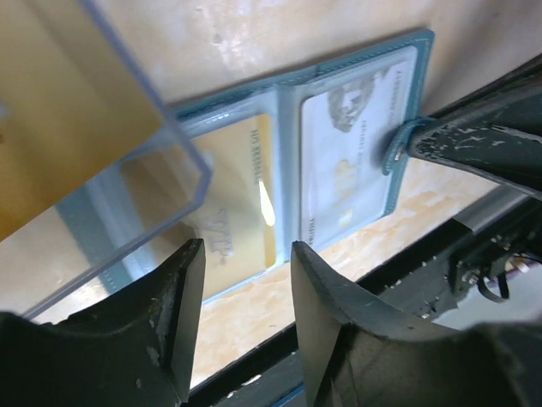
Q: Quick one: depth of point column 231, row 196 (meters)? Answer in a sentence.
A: Point column 231, row 196 lies at roughly 0.14 meters from the camera.
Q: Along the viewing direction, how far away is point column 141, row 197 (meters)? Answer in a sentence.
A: In camera coordinates, point column 141, row 197 has a depth of 0.13 meters.
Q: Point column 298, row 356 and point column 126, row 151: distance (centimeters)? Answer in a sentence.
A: The real-world distance between point column 298, row 356 and point column 126, row 151 is approximately 25 centimeters.
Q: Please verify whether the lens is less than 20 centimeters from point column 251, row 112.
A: yes
